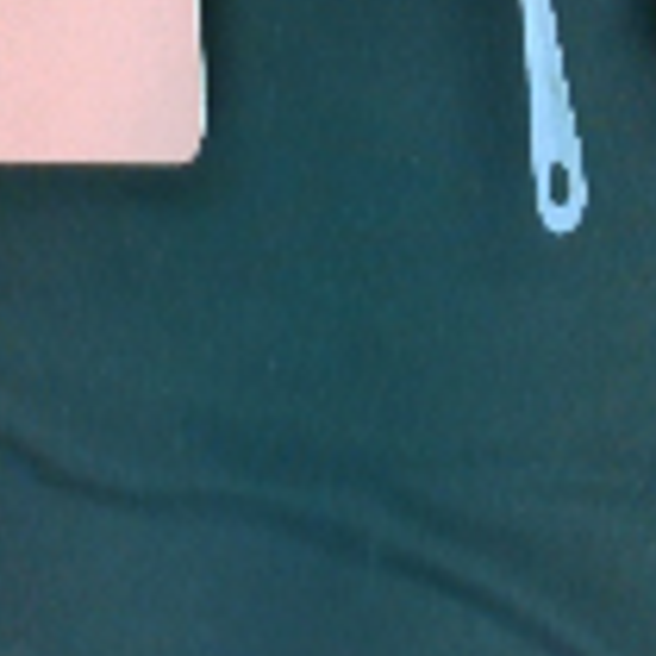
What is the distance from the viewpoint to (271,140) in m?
0.318

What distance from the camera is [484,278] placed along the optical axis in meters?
0.346

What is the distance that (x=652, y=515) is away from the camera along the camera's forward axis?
15.35 inches

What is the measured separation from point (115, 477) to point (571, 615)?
0.240 metres

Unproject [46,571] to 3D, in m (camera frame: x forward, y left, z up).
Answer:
(0.377, 0.139, -0.090)

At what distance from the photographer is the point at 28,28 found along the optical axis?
26.7 cm

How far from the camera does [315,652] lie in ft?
1.323

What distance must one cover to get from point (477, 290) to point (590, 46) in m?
0.089

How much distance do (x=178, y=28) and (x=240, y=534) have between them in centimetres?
19.0

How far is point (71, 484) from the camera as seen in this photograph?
0.359 meters

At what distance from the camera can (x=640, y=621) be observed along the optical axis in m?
0.408

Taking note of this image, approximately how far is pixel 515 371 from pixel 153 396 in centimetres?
17.0

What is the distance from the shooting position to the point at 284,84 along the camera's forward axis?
1.022ft

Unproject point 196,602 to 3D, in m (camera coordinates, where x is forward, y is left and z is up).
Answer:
(0.389, 0.067, -0.105)

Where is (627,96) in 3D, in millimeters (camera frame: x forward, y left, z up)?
(324, -125, 73)

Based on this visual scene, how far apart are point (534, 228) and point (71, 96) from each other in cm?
19.7

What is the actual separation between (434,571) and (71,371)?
0.193 meters

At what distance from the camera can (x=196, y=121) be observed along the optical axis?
0.282 m
